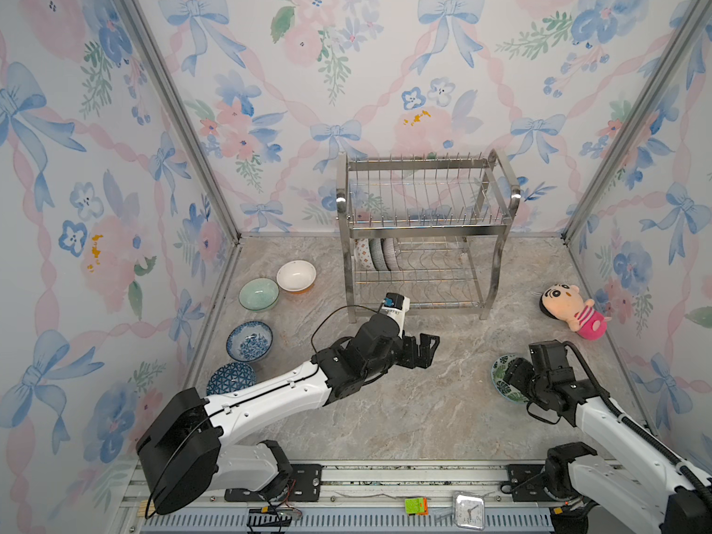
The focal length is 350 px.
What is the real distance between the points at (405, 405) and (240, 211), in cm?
82.5
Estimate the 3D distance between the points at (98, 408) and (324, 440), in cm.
44.9
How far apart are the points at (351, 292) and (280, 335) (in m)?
0.256
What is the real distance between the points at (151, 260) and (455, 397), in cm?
80.5
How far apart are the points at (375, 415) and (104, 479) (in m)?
0.557
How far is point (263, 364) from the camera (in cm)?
93.0
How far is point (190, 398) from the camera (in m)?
0.446
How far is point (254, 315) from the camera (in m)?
1.025
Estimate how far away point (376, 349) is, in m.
0.600
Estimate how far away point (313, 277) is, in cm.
105.1
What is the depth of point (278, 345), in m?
0.967
